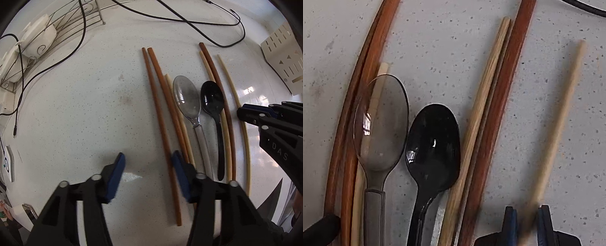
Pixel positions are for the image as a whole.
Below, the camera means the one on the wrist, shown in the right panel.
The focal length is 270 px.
Q: dist pixel (417, 210) to the lone pale chopstick at (562, 116), in centimetres? No need to be exact. Digits only.
A: 8
Q: Where along the depth axis is the lone pale chopstick at (562, 116), counting from the camera, in centimetres? No need to be exact. Digits only.
A: 13
Q: How far into the scene is pixel (432, 240), counting from the camera, in centimetres? No need to be exact. Digits only.
A: 13
Q: Measure pixel (304, 233) to pixel (493, 122), straight line. (in centimetres) No need to be exact. Digits only.
A: 12
Q: For this image, determine the depth of pixel (493, 122). (in centimetres) No need to be exact. Digits only.
A: 13
Q: How far does pixel (432, 240) sit from pixel (544, 14), in centimetres? No need to be exact. Digits only.
A: 14
Q: Say the depth of pixel (373, 219). (in centimetres) No need to be exact. Digits only.
A: 13
Q: If I'm looking through this camera, how far away is pixel (417, 210), in centimetres? No need to be exact. Digits only.
A: 13
